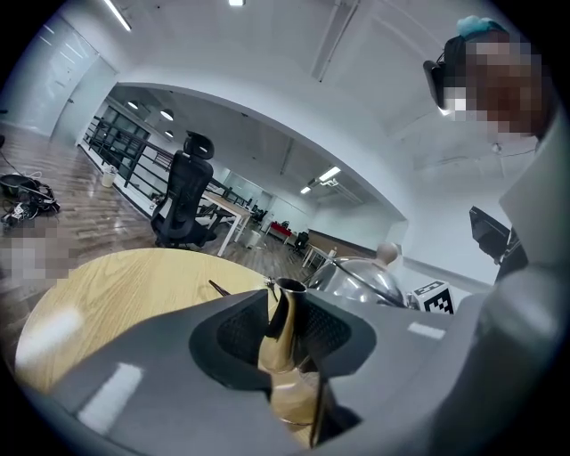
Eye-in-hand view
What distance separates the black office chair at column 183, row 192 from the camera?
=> Its depth is about 89 centimeters.
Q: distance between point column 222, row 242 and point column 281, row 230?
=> About 314 centimeters, straight-line.
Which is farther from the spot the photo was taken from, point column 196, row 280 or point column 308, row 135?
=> The farther one is point column 308, row 135.
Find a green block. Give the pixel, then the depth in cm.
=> I can't see the green block here.
